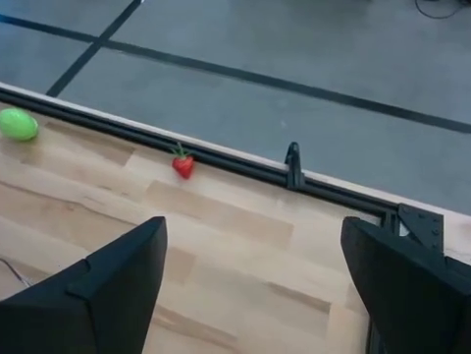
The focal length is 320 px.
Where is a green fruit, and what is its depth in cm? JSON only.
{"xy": [15, 123], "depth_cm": 49.4}
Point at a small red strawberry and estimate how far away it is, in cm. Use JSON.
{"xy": [183, 161], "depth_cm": 47.9}
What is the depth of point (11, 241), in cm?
43.8
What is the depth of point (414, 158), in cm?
161.7
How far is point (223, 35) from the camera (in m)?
2.148
